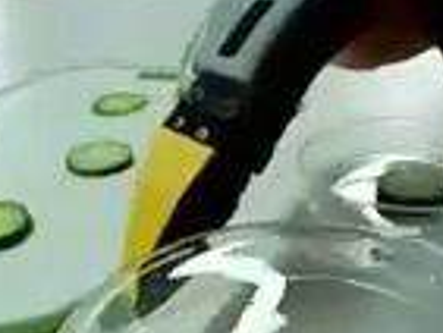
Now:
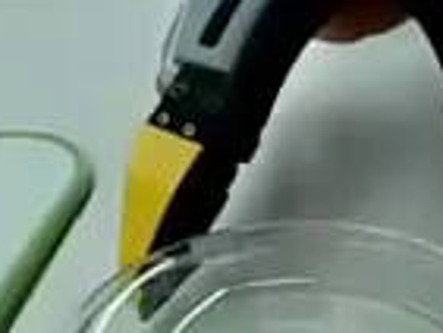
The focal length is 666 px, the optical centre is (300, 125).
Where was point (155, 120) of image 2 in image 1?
moved
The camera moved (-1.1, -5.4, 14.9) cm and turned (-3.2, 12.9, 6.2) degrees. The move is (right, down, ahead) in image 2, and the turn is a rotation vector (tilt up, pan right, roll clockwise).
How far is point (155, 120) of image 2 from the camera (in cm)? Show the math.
In image 1: it moved, so can't triangulate
Estimated depth ≈ 18.5 cm
